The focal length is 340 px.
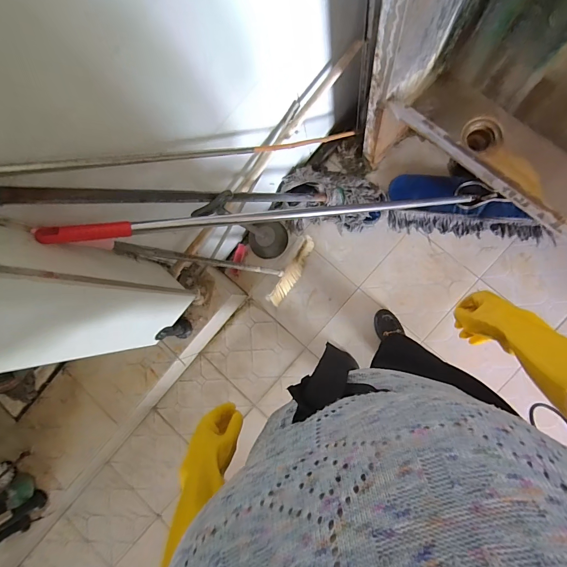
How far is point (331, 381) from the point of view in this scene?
32.8cm

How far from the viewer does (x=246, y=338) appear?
4.740 feet

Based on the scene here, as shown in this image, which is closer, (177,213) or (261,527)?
(261,527)

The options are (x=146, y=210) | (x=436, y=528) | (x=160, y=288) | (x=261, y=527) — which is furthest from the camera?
(x=160, y=288)

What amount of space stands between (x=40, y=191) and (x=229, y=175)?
22.40 inches

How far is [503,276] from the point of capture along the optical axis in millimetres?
1244

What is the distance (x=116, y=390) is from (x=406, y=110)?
1338 millimetres

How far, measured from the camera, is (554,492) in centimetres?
16.0

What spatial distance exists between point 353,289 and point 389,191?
0.41 m

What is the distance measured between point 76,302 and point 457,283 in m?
1.27

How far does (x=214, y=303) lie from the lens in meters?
1.26

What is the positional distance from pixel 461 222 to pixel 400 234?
227mm

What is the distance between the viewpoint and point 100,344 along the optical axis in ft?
3.20

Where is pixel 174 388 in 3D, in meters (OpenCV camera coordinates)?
(-0.484, 0.468, 1.528)

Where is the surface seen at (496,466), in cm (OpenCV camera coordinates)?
(11.0, 9.5, 17.1)

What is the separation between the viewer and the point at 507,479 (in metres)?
0.17

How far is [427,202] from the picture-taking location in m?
1.30

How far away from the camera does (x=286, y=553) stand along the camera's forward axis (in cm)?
18.3

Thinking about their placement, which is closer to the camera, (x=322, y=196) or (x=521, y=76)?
(x=521, y=76)

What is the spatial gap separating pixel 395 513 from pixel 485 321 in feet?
1.28

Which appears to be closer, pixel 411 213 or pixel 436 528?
pixel 436 528

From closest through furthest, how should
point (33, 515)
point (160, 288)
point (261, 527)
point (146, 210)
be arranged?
1. point (261, 527)
2. point (146, 210)
3. point (160, 288)
4. point (33, 515)

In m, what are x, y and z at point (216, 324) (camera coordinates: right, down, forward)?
(-0.284, 0.174, 1.460)
